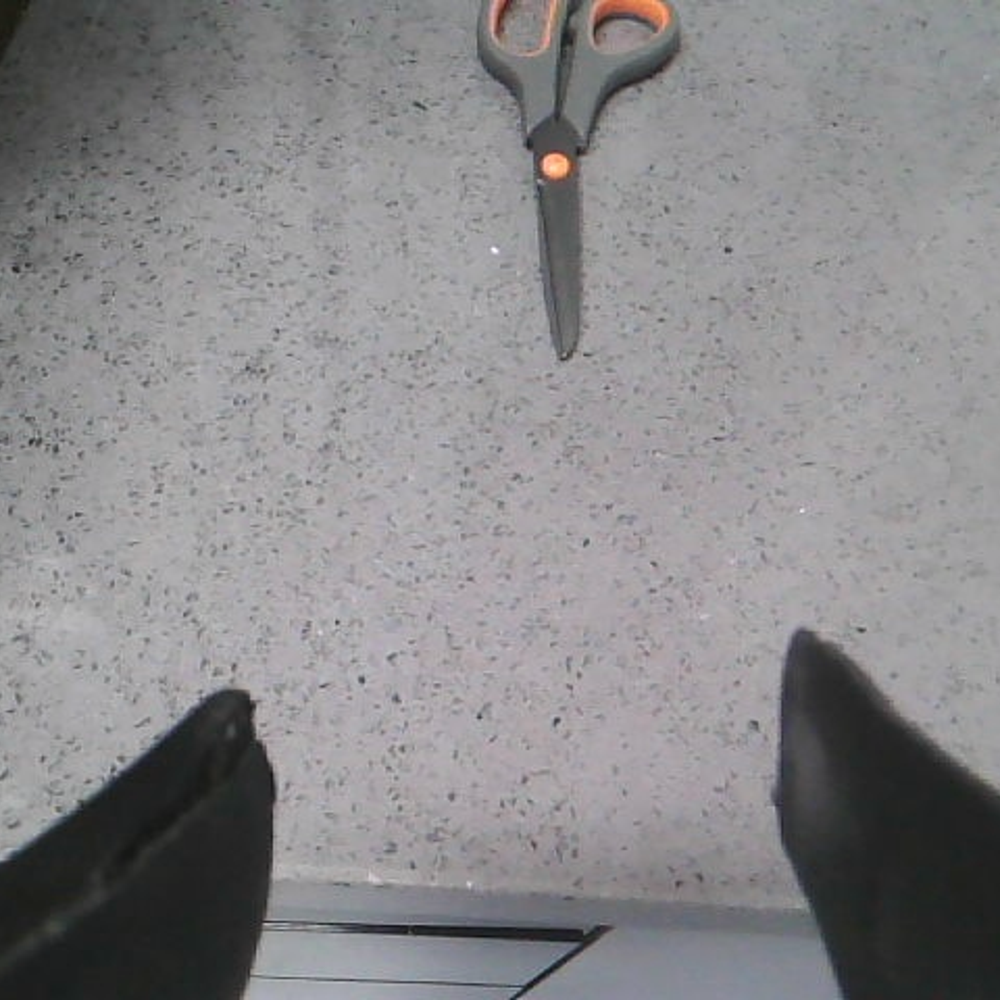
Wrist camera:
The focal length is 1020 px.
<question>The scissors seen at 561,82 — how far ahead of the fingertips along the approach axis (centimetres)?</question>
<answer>32.4 cm.</answer>
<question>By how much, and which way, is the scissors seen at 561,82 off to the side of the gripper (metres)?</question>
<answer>Right 0.014 m.</answer>
